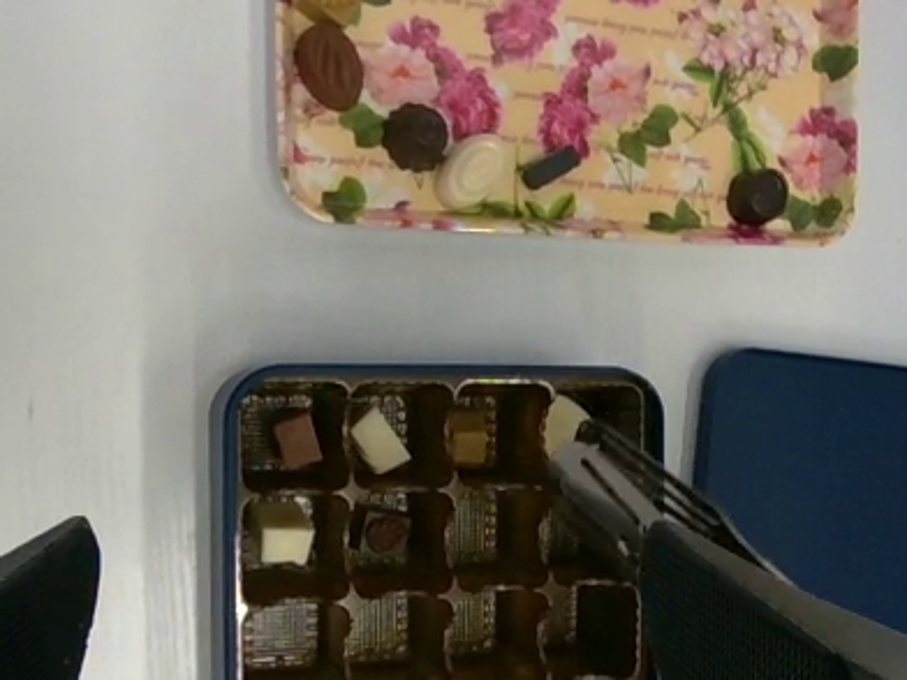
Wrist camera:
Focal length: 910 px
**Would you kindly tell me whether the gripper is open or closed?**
The gripper looks open, with its dark fingers spread apart at the left and right edges.

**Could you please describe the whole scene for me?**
A flower-patterned tray holding several chocolate-like pieces lies on a white surface. Below it is a dark blue box with a brown divided insert, where some compartments hold small pieces and others are empty. A gripper reaches into the box from the right, and a flat dark blue item lies beside the box.

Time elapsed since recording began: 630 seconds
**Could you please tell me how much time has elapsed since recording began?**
630 seconds

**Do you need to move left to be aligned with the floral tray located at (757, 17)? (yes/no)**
no

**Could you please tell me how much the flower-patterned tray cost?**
I can't tell the tray's price from the photo.

